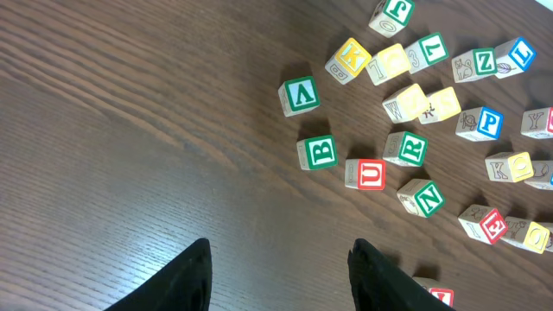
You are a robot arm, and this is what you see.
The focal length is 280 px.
Q1. Would a small pan to the left move the wooden cube at 419,194 closer to the edge of the picture?
A1. yes

Q2. Relative to the wooden cube at 419,194, is the camera's pointing error a leftward one?
A2. yes

